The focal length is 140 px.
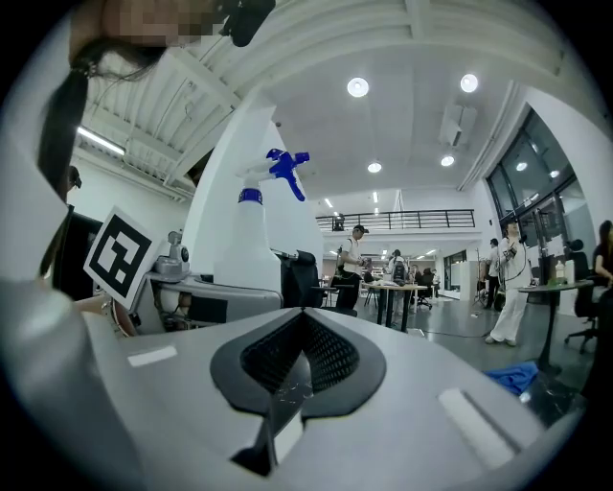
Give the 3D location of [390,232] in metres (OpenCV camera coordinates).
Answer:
(3.075, -0.355, 4.939)

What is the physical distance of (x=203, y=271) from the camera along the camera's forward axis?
0.589 metres

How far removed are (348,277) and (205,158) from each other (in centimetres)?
303.9

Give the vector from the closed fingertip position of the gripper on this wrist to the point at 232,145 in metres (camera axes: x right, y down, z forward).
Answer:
(-0.439, -0.628, 0.601)

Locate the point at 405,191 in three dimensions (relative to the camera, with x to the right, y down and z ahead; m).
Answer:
(4.316, -2.235, 5.463)

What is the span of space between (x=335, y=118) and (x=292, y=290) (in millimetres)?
5218

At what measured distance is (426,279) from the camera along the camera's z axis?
321.2cm

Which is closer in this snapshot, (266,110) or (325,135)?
(266,110)

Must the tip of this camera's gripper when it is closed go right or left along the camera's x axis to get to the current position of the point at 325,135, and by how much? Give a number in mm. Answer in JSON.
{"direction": "right", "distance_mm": 647}

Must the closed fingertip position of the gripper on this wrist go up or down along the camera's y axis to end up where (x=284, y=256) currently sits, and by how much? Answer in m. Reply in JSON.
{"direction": "down", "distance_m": 0.079}

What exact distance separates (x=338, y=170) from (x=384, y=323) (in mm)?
6141

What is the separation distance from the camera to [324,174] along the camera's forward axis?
6454 mm

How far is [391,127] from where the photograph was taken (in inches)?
142.60

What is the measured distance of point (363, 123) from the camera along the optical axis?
377.7 centimetres

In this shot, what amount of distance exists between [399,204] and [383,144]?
2721 mm

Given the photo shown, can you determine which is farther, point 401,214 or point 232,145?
point 401,214

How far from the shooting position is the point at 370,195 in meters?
6.908

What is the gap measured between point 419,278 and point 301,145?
5976 mm

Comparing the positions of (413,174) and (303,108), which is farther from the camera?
(413,174)

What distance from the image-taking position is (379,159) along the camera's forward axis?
16.732ft

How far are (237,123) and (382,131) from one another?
5301 millimetres

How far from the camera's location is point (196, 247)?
0.567 meters

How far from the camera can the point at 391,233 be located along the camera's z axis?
4.929 meters

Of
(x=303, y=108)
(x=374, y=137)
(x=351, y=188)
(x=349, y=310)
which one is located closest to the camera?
(x=349, y=310)

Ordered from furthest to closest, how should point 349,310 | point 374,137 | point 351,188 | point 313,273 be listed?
point 351,188 → point 374,137 → point 313,273 → point 349,310

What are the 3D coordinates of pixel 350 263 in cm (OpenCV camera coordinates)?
(65.2, 32.3, 215.0)

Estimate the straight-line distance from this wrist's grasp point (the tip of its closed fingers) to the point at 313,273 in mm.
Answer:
1639
